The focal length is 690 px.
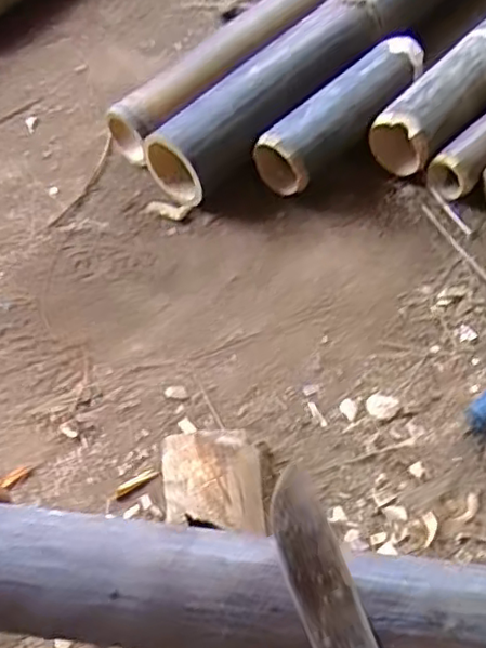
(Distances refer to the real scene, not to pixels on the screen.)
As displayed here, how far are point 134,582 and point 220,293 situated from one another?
11.67 inches

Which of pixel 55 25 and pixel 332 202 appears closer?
pixel 332 202

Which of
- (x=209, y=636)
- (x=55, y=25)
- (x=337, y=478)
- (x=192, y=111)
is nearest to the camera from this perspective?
(x=209, y=636)

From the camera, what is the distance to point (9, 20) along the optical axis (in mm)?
820

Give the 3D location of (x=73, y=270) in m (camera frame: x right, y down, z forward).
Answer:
(-0.153, -0.046, 0.638)

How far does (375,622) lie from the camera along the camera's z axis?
0.38 m

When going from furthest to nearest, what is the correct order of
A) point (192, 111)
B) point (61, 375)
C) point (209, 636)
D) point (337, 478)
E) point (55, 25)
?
1. point (55, 25)
2. point (192, 111)
3. point (61, 375)
4. point (337, 478)
5. point (209, 636)

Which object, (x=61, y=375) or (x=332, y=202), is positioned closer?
(x=61, y=375)

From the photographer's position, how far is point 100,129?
2.373 ft

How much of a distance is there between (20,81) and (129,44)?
12.7cm

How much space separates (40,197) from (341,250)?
0.29 m

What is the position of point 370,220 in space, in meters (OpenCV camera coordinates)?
(0.124, -0.099, 0.672)

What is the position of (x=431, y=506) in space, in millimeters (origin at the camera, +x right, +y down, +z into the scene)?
(144, 140, 510)

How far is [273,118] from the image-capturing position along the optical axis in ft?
2.19

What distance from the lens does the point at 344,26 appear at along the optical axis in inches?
28.08

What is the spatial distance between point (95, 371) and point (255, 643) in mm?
280

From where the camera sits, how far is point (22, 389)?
0.58 m

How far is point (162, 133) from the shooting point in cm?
63.3

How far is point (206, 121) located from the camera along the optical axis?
0.65 metres

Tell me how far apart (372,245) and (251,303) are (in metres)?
0.13

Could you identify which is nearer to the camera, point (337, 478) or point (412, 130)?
point (337, 478)

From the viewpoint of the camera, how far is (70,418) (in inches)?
22.10

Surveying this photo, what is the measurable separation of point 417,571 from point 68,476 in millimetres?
280
